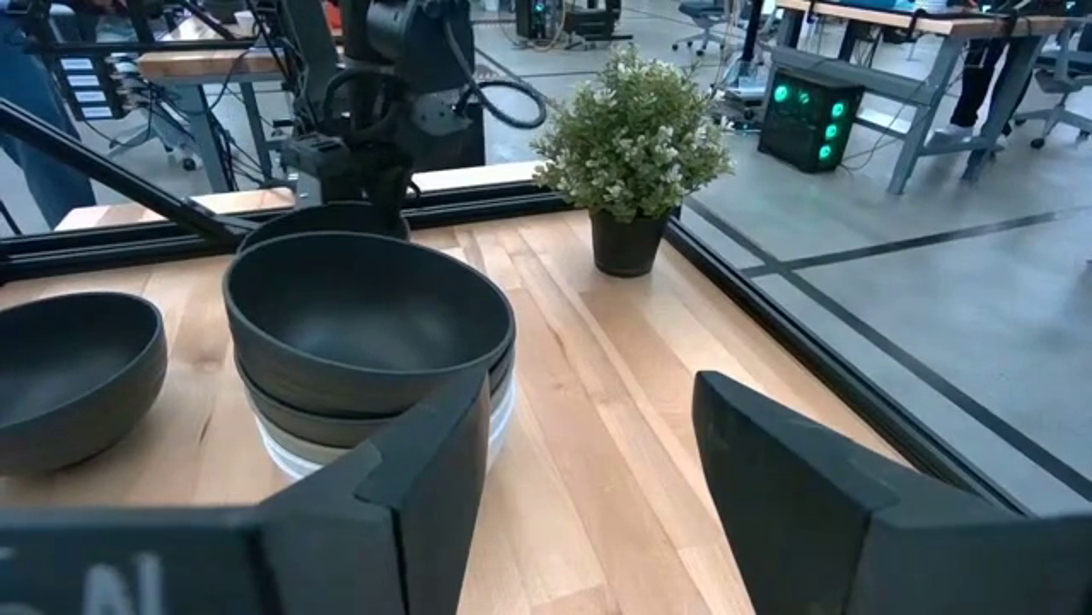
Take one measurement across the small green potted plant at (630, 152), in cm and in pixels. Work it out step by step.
Actual size ≈ 15.6 cm
Edges: (585, 208), (691, 78)
Size in pixels = √((691 - 585)² + (208 - 78)²) = 168 px
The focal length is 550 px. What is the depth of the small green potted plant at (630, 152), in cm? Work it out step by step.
Depth = focal length · actual size / size in pixels = 550 · 15.6 / 168 = 51.1 cm
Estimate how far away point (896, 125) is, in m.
3.824
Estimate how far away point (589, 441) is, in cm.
40.7
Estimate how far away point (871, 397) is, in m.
0.429
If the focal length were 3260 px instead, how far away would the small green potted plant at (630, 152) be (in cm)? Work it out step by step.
Depth = focal length · actual size / size in pixels = 3260 · 15.6 / 168 = 302.7 cm
